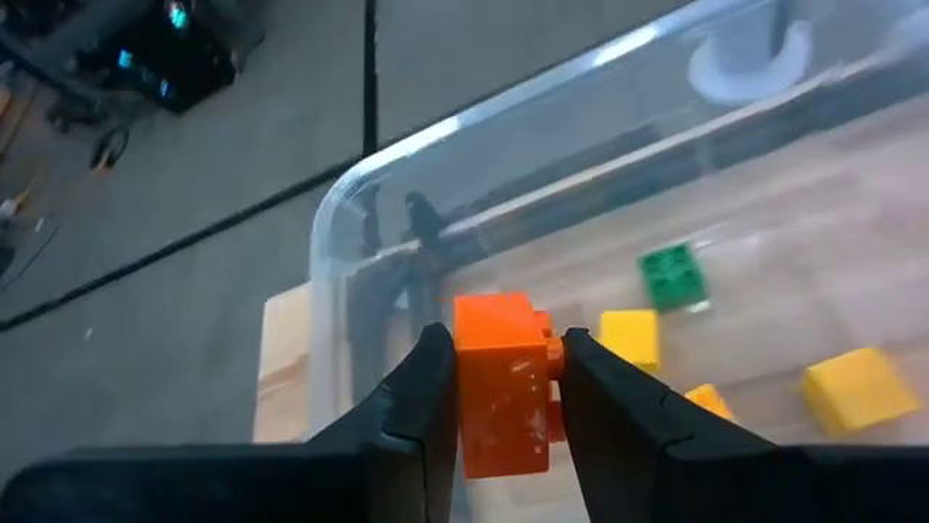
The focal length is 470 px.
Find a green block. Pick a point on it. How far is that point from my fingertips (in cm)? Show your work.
Where the fingertips would meet: at (512, 348), depth ≈ 11.0 cm
Green block: at (669, 268), depth ≈ 27.8 cm
Forward = object depth − fingertip depth = 27.8 − 11.0 = 16.8 cm
Right of the fingertips ≈ 10.9 cm
Down from the fingertips ≈ -1.8 cm
Distance = √(forward² + right² + down²) = √(16.8² + 10.9² + (-1.8)²) = 20.1 cm
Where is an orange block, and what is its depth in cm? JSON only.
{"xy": [501, 346], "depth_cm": 9.3}
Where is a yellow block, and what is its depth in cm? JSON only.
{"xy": [857, 391], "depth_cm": 21.0}
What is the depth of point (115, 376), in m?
2.05
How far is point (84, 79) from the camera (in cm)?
311.8
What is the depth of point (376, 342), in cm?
35.5
